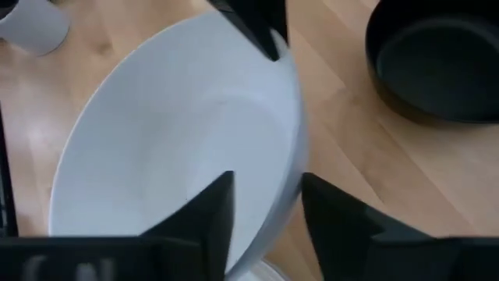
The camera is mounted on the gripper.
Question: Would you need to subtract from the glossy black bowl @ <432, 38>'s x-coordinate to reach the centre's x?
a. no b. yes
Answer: b

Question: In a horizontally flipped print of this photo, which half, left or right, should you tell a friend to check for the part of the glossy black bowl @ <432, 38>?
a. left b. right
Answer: a

